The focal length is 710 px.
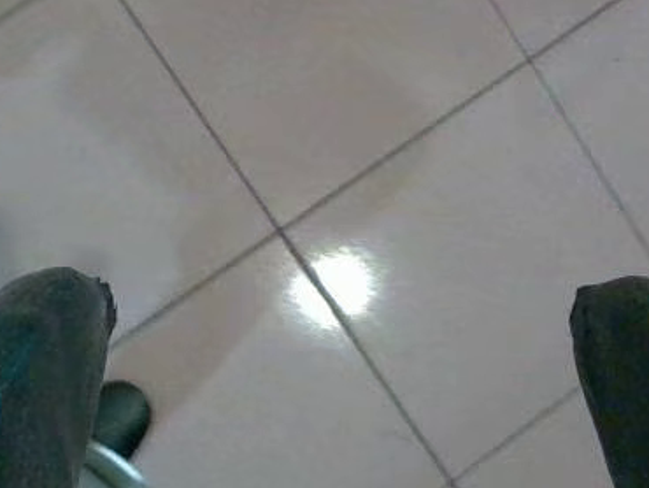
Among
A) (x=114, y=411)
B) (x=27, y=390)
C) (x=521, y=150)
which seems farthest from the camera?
(x=521, y=150)

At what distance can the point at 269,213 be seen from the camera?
2.151 feet

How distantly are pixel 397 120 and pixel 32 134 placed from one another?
0.33m

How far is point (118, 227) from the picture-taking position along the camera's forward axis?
24.65 inches

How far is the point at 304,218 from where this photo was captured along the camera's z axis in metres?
0.66

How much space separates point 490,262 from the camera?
2.292 ft

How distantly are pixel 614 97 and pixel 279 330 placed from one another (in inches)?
16.03

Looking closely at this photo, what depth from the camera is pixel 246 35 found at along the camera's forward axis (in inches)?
25.58

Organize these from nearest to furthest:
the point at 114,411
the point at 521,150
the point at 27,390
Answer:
the point at 27,390, the point at 114,411, the point at 521,150

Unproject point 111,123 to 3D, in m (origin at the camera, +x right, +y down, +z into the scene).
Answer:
(-0.189, -0.106, 0.626)

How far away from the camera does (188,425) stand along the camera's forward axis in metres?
0.62

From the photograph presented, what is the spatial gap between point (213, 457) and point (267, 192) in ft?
0.81

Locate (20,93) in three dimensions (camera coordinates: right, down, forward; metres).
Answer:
(-0.264, -0.130, 0.608)

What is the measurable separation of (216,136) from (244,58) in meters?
0.07

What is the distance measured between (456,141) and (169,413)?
369 millimetres

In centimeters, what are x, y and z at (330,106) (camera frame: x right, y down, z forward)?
(0.5, -12.7, 66.9)

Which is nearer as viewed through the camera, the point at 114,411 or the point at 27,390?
the point at 27,390

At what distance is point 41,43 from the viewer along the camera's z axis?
0.61m

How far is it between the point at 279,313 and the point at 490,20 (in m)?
0.35

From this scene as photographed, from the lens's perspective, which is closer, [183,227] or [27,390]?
[27,390]

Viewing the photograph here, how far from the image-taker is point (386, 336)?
2.221ft

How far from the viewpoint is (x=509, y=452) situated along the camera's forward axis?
27.34 inches

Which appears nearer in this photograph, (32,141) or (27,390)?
(27,390)
